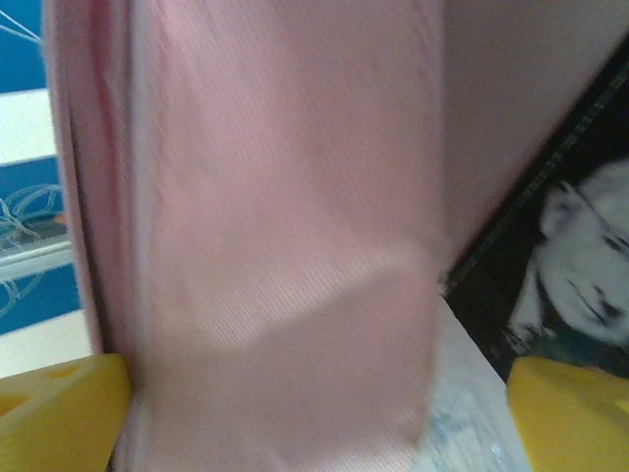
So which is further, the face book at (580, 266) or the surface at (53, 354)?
surface at (53, 354)

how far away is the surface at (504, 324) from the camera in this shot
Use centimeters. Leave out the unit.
18

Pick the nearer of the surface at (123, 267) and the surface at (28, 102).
surface at (123, 267)

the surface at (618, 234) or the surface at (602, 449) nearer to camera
surface at (602, 449)

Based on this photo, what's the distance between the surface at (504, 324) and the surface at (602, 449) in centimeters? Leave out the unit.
12

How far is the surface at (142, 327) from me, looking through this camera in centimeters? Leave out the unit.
10

